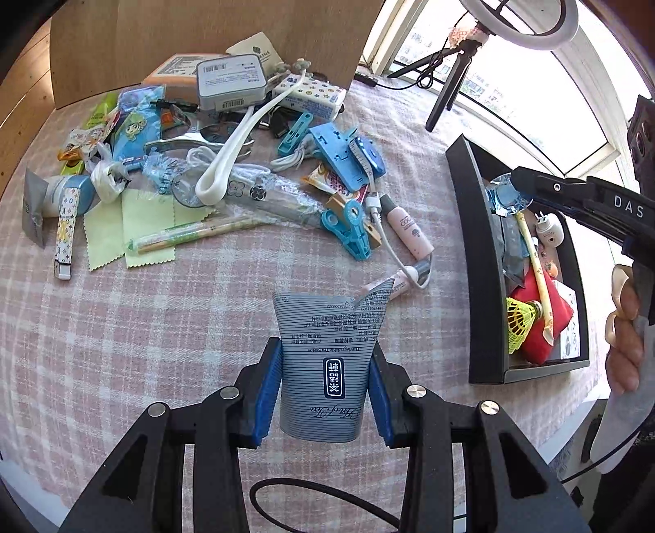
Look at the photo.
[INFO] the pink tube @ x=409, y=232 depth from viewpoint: 22.1 cm
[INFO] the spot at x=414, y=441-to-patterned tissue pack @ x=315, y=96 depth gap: 15.8 cm
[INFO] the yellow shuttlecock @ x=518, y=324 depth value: 18.7 cm
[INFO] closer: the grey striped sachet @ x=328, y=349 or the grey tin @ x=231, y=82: the grey striped sachet
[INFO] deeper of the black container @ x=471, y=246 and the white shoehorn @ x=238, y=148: the black container
